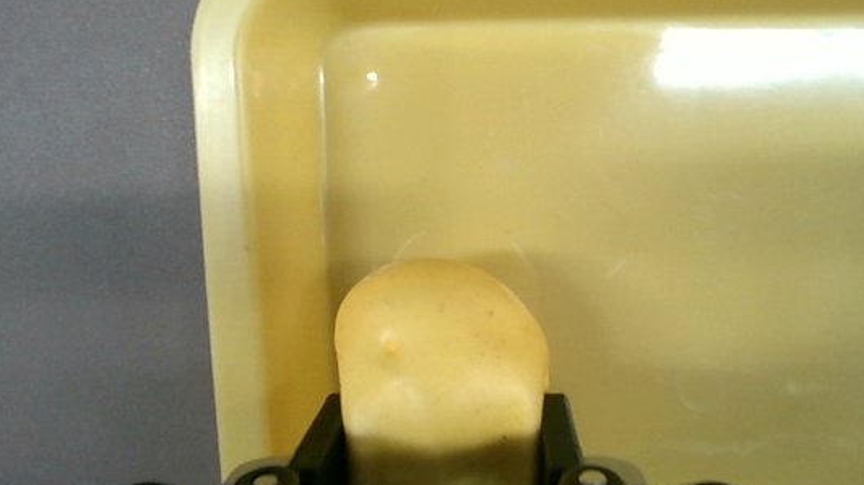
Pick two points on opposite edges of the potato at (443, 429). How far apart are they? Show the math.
True size ≈ 4.2 cm
Opposite edges: (345, 429), (540, 429)
Size in pixels = 540 − 345 = 195 px
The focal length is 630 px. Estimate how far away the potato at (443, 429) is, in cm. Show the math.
Depth = focal length × true size ÷ size in pixels = 630 × 4.2 ÷ 195 = 13.6 cm
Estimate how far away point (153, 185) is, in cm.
19.6
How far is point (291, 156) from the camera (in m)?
0.185
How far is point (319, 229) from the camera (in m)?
0.196
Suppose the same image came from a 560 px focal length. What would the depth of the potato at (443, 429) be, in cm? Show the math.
Depth = focal length × true size ÷ size in pixels = 560 × 4.2 ÷ 195 = 12.1 cm
